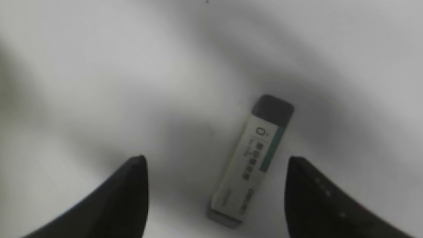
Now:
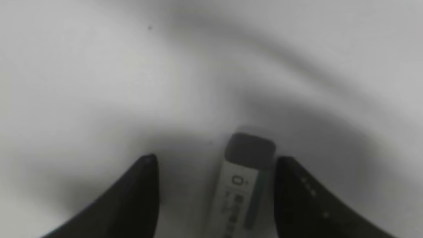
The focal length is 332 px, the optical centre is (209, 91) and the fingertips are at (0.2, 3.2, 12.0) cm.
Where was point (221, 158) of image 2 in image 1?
[247, 115]
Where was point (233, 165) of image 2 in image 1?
[258, 119]
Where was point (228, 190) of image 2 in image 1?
[252, 138]
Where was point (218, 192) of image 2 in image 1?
[243, 139]
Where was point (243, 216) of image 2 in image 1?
[261, 160]
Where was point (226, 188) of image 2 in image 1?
[250, 136]
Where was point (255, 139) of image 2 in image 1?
[279, 101]
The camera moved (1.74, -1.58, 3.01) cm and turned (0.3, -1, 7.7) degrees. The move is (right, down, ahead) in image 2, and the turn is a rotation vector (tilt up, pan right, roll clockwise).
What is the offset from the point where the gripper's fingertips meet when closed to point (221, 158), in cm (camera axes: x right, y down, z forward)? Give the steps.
In image 1: (247, 115)
Lens distortion: small
With the camera's turn undone = (247, 115) rotated by (-0.3, 1, -7.7) degrees = (256, 111)
Parallax in y = 111 - 158 = -47 px
Pixels from centre = 111 - 91 = 20 px
Depth = (focal length * move down - pixels from centre * move ahead) / parallax = (332 * (-1.58) - 20 * 3.01) / (-47) = (-524.56 - 60.2) / (-47) = -584.76 / (-47) = 12.4 cm
Right of the camera = (x - centre x) * depth / focal length = (221 - 209) * 12.4 / 332 = 0.4 cm
Down from the camera = (y - centre y) * depth / focal length = (158 - 91) * 12.4 / 332 = 2.5 cm
From the fingertips = (right, down, depth) - fingertips = (0.4, 2.5, 12.4) - (0.2, 3.2, 12.0) = (0.2, -0.7, 0.4) cm
If I closed now, would that point be between the fingertips? maybe
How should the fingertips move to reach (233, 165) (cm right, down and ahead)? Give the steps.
In image 1: (258, 119)
Lens distortion: small
With the camera's turn undone = (258, 119) rotated by (-0.3, 1, -7.7) degrees = (267, 114)
Parallax in y = 114 - 165 = -51 px
Pixels from centre = 114 - 91 = 23 px
Depth = (focal length * move down - pixels from centre * move ahead) / parallax = (332 * (-1.58) - 23 * 3.01) / (-51) = (-524.56 - 69.23) / (-51) = -593.79 / (-51) = 11.6 cm
Right of the camera = (x - centre x) * depth / focal length = (233 - 209) * 11.6 / 332 = 0.8 cm
Down from the camera = (y - centre y) * depth / focal length = (165 - 91) * 11.6 / 332 = 2.6 cm
From the fingertips = (right, down, depth) - fingertips = (0.8, 2.6, 11.6) - (0.2, 3.2, 12.0) = (0.6, -0.6, -0.4) cm
If I closed now, would that point be between the fingertips? yes
